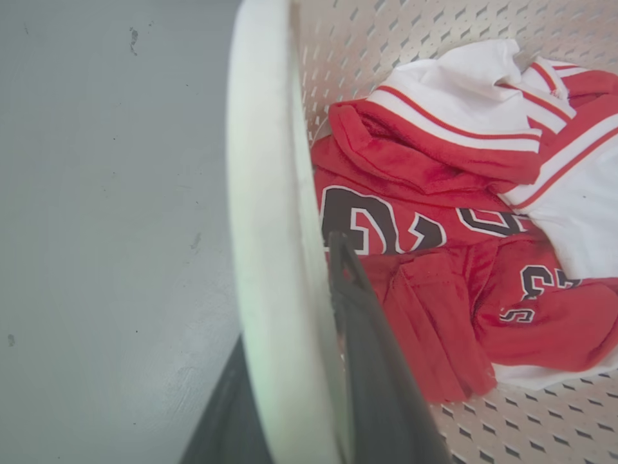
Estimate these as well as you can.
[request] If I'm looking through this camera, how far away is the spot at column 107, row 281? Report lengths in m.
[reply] 0.227
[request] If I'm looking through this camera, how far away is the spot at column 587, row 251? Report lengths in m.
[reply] 0.183
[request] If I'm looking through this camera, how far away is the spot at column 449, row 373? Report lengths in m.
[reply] 0.181
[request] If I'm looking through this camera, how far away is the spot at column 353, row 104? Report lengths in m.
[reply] 0.197
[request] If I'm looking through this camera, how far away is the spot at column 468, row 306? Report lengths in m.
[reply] 0.196
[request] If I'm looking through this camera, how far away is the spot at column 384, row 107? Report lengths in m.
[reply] 0.193
